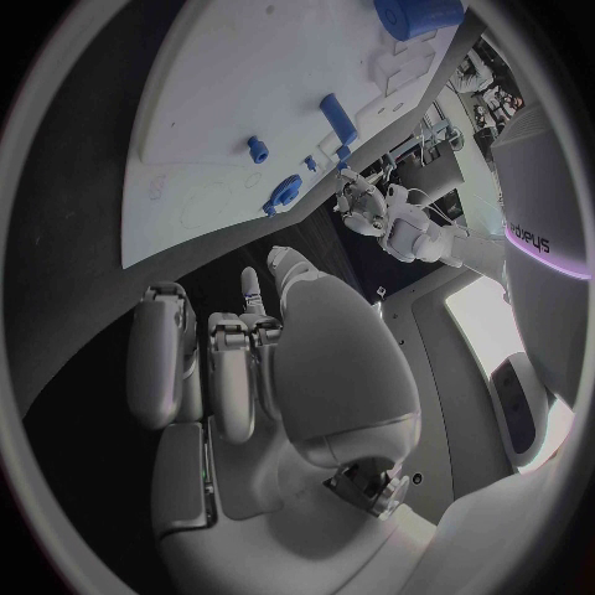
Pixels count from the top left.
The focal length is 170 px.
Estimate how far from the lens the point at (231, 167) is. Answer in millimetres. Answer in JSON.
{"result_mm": 133}

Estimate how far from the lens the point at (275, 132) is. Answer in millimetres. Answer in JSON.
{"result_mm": 111}

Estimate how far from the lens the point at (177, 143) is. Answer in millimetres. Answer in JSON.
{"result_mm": 61}

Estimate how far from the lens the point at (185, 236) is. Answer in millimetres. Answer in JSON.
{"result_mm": 170}

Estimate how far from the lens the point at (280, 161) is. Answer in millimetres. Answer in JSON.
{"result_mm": 184}

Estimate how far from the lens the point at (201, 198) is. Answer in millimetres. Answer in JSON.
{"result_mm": 140}

